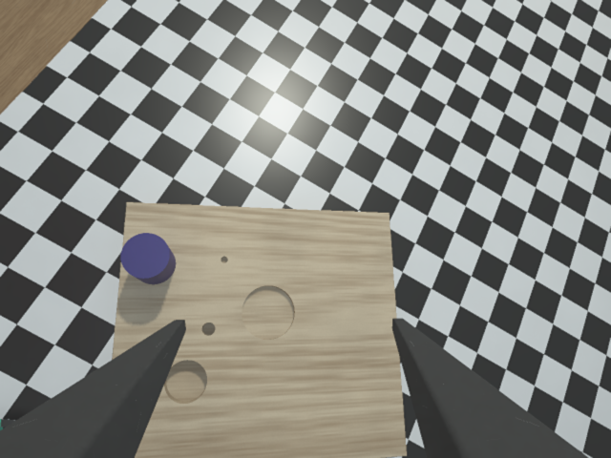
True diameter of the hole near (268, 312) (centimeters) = 4
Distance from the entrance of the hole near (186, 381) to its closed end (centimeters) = 1
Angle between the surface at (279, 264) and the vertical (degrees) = 90
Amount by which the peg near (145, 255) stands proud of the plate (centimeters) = 4
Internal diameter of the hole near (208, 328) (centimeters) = 1
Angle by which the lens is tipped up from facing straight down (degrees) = 18
